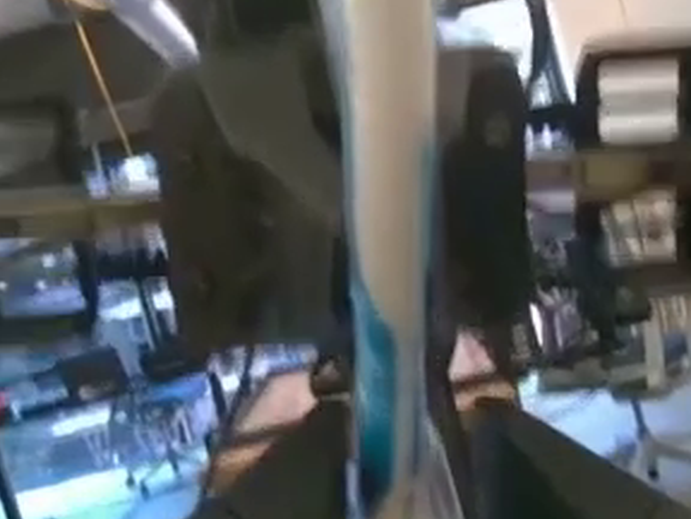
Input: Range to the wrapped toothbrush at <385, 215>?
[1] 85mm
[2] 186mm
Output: [1] 85mm
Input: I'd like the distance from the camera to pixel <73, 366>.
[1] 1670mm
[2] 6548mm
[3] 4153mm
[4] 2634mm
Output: [3] 4153mm
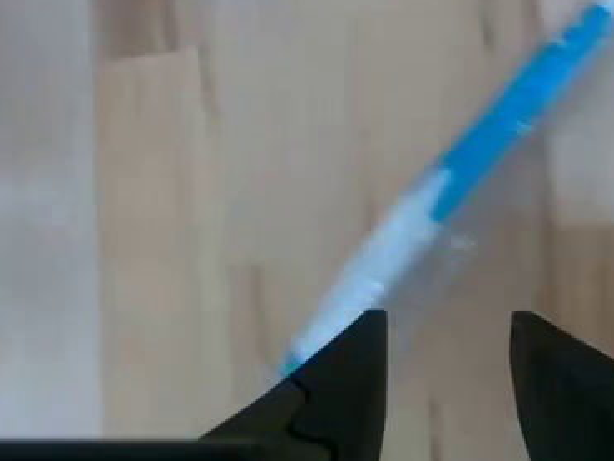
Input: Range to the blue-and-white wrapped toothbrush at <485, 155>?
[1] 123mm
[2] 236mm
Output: [1] 123mm
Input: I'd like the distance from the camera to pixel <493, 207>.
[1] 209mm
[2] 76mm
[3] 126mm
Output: [3] 126mm
